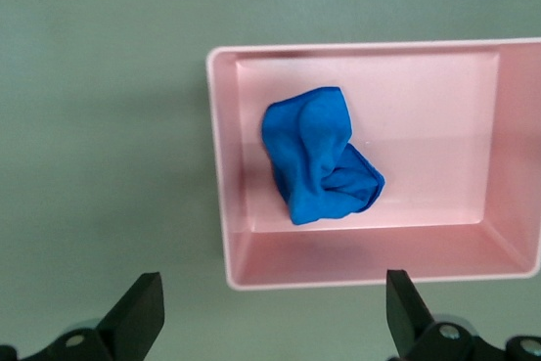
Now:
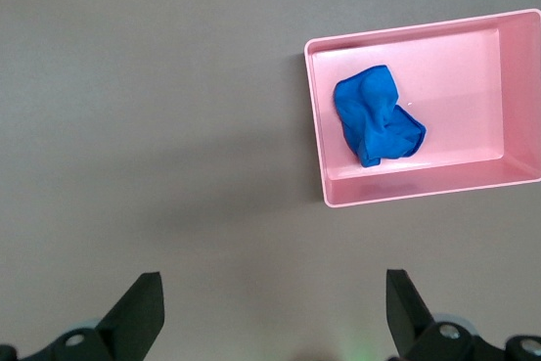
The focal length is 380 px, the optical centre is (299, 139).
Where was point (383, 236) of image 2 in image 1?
[316, 307]
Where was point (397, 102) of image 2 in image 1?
[350, 140]
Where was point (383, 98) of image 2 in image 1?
[328, 136]
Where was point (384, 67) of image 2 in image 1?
[337, 89]
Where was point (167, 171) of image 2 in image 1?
[24, 202]
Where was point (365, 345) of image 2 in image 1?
out of view
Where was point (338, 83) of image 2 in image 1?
[270, 106]
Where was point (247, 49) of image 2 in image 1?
[143, 43]
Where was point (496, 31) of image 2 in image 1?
[495, 56]
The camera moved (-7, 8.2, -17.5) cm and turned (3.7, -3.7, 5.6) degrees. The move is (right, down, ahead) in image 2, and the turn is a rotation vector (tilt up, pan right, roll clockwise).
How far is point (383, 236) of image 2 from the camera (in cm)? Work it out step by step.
In image 1: (316, 307)
Lens distortion: small
Without the rotation = (316, 307) rotated by (-3.7, 3.7, -5.6) degrees = (360, 335)
Shift in y = 335 - 236 = 99 px
Pixels from centre = 335 - 139 = 196 px
Depth = (focal length × move down - pixels from centre × move ahead) / shift = (380 × 8.2 - 196 × (-17.5)) / 99 = (3116 - (-3430)) / 99 = 6546 / 99 = 66.1 cm
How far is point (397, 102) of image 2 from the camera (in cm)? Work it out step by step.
In image 1: (350, 140)
Lens distortion: small
Without the rotation = (350, 140) rotated by (-3.7, 3.7, -5.6) degrees = (376, 158)
Shift in y = 158 - 102 = 56 px
Pixels from centre = 158 - 139 = 19 px
Depth = (focal length × move down - pixels from centre × move ahead) / shift = (380 × 8.2 - 19 × (-17.5)) / 56 = (3116 - (-332.5)) / 56 = 3448.5 / 56 = 61.6 cm
